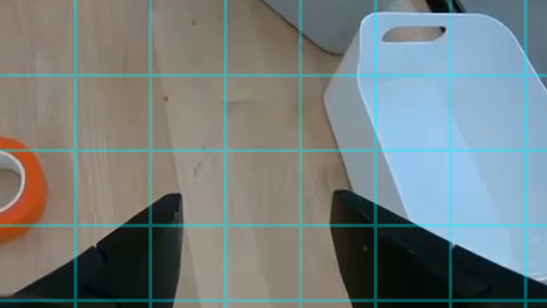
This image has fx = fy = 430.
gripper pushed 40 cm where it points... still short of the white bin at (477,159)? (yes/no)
No
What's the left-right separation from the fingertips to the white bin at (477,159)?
From here, 21.2 cm to the right.
